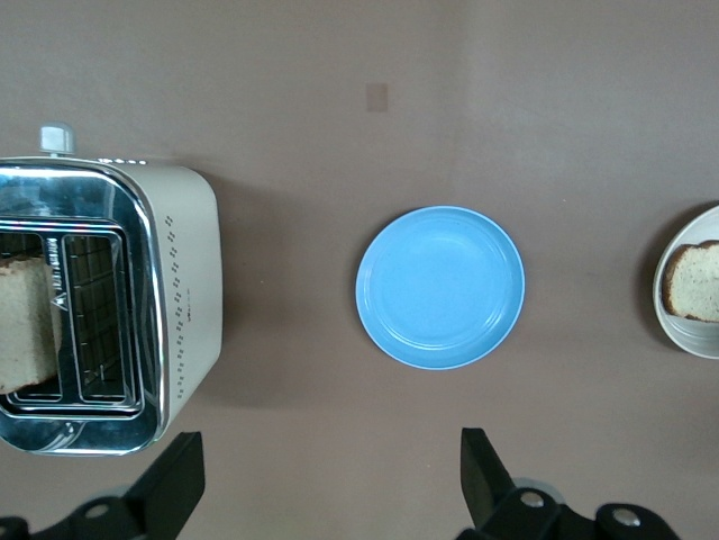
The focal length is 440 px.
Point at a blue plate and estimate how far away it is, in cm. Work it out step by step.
Pixel: (440, 278)
Edge pixels: (356, 288), (524, 288)
Size in the image = 524 - 356 = 168 px
Real size ≈ 19.7 cm
Distance = focal length * real size / size in the image = 440 * 19.7 / 168 = 51.6 cm
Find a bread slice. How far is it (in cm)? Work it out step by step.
Pixel: (690, 284)
Edge pixels: (690, 245), (690, 318)
Size in the image = 318 - 245 = 73 px
Real size ≈ 9.2 cm
Distance = focal length * real size / size in the image = 440 * 9.2 / 73 = 55.5 cm
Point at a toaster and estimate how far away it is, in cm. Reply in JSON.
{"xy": [124, 233], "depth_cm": 32.7}
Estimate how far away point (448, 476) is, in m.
0.59
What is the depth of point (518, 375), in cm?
56.1
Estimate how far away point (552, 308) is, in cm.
54.2
